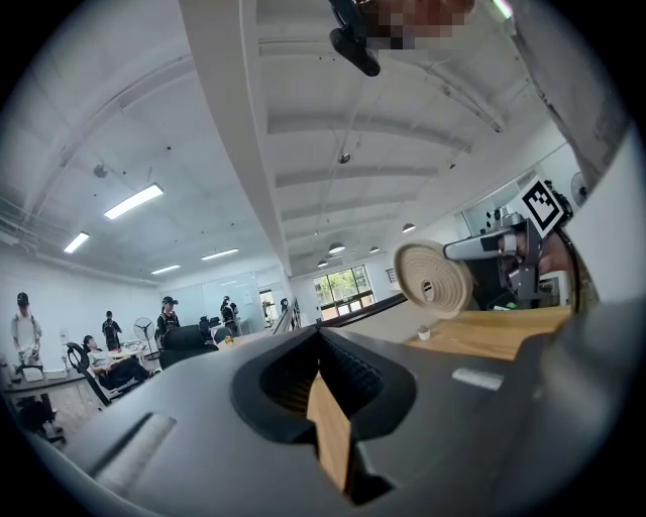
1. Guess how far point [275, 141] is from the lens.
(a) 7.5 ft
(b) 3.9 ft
a
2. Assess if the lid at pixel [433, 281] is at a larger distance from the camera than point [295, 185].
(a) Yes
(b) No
b
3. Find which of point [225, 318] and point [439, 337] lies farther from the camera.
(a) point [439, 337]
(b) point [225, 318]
b
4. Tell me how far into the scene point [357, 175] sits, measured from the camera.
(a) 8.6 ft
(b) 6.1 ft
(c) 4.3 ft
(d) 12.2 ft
d
